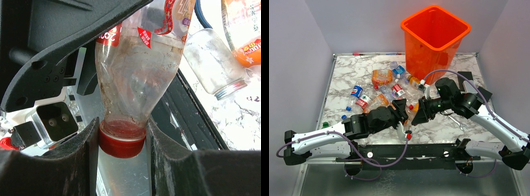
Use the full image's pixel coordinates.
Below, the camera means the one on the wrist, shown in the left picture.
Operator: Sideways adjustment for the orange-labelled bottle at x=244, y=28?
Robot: 0.18 meters right, more or less.
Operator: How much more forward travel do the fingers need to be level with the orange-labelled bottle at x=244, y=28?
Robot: The orange-labelled bottle at x=244, y=28: 0.16 meters.
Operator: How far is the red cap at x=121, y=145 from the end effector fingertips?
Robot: Approximately 0.03 meters.
